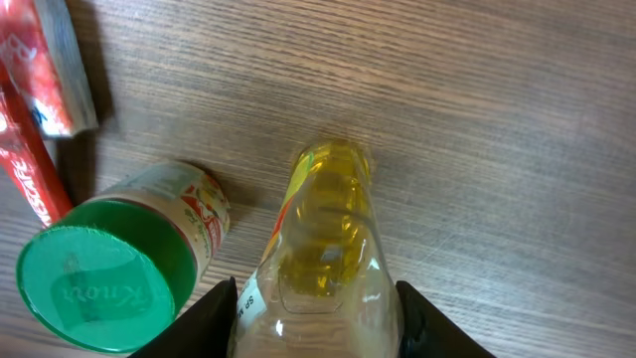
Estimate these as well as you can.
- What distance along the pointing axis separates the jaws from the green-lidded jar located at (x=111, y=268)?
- 28 mm
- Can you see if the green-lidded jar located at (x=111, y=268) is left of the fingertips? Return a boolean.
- true
